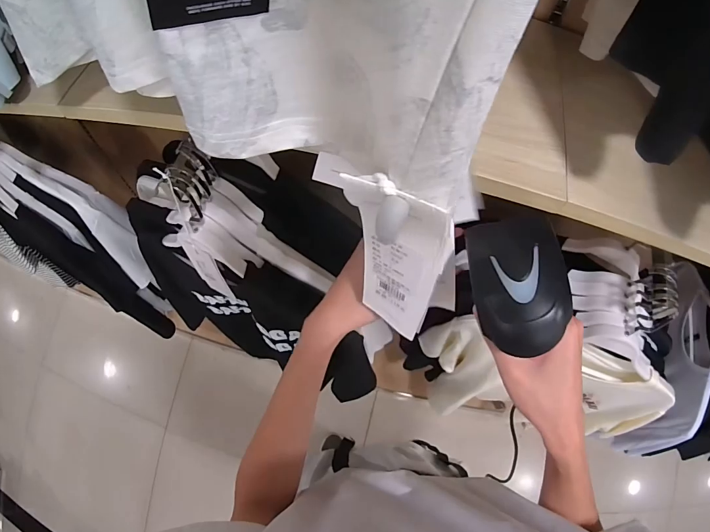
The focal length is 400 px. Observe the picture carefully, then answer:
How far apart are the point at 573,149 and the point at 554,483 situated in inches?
12.94

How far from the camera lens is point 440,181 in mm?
165

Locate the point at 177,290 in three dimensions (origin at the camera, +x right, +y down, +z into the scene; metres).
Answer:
(-0.370, 0.051, 0.782)

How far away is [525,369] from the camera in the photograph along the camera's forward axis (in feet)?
0.920

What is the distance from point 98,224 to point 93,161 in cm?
47.3

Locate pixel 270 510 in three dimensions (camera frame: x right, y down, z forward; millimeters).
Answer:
(-91, 249, 352)

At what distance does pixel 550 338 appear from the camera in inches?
10.09

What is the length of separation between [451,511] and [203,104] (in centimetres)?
36.6

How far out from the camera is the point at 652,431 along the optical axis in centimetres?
70.8

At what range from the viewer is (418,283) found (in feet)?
0.879

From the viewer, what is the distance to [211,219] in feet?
1.698

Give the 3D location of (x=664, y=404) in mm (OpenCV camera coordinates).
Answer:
(562, 259, 546)

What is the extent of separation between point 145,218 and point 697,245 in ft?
2.670

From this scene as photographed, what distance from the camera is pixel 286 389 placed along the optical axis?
0.376 m

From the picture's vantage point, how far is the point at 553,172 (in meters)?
0.332

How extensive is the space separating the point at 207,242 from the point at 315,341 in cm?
23.6

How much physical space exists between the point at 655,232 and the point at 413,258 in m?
0.270

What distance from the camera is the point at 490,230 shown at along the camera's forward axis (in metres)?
0.281
